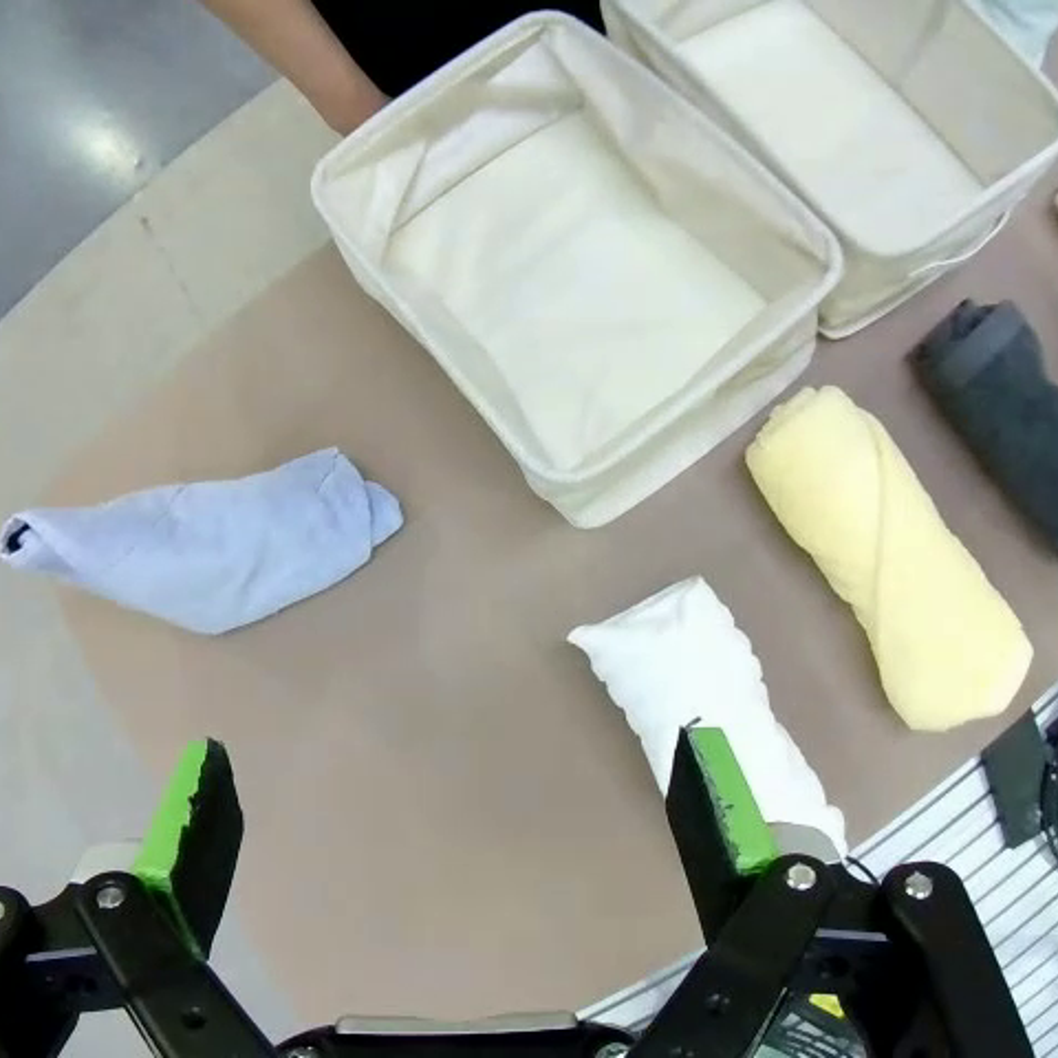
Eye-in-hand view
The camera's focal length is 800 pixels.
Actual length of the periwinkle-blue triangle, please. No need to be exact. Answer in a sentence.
The true length of the periwinkle-blue triangle, not its pixel size, is 9 inches.

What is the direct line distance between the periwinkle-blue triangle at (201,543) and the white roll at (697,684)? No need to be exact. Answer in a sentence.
Between the periwinkle-blue triangle and the white roll, the distance is 12 inches.

